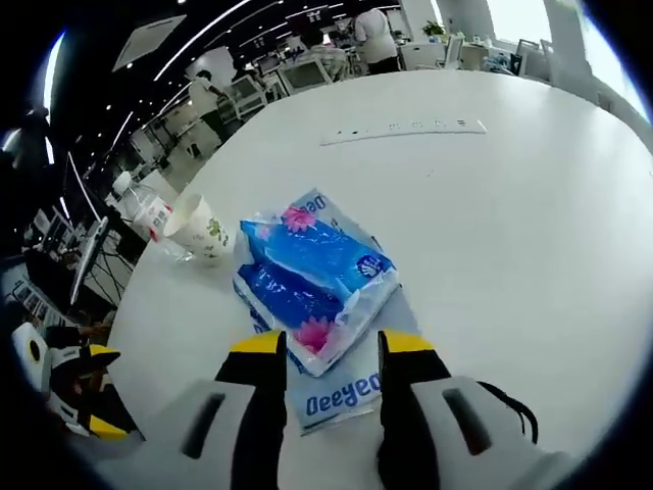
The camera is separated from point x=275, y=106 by 76.4 centimetres.
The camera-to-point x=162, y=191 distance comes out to 150.1 centimetres.
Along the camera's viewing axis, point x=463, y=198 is 19.7 centimetres out.
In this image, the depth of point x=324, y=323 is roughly 14.9 centimetres.
